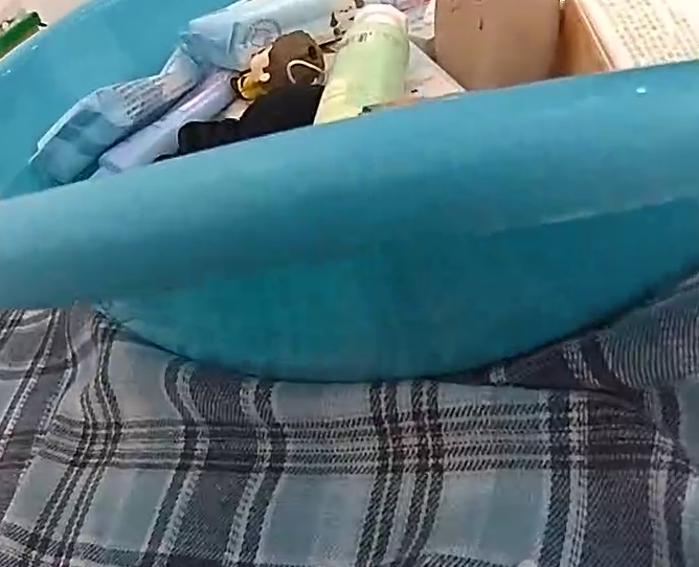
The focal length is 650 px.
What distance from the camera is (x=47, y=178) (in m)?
0.233

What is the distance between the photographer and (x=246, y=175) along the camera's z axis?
2.89 inches

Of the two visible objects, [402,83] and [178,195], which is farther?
[402,83]

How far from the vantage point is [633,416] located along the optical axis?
13.3 cm

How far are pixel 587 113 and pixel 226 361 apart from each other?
0.117 metres

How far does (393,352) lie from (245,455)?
2.23 inches

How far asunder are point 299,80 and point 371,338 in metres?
0.127

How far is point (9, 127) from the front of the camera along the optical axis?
22.8 centimetres

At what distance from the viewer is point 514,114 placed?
0.227ft

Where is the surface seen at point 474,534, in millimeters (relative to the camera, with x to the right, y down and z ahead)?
(27, 55, 132)

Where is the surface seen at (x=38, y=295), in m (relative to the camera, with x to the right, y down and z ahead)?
(-0.044, -0.001, 0.085)

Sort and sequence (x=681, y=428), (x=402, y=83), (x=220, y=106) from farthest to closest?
(x=220, y=106), (x=402, y=83), (x=681, y=428)

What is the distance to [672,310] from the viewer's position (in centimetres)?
12.7

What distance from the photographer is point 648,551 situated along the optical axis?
0.114 meters

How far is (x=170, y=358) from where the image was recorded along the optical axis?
178 millimetres

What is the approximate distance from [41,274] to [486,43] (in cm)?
15.4

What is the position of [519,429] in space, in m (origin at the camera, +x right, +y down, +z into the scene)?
(0.040, 0.034, 0.144)

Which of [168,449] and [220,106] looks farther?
[220,106]

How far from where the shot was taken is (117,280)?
7.9cm

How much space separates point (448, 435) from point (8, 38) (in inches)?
20.09

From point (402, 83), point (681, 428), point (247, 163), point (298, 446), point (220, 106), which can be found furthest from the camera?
point (220, 106)

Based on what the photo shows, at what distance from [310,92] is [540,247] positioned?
0.124 meters
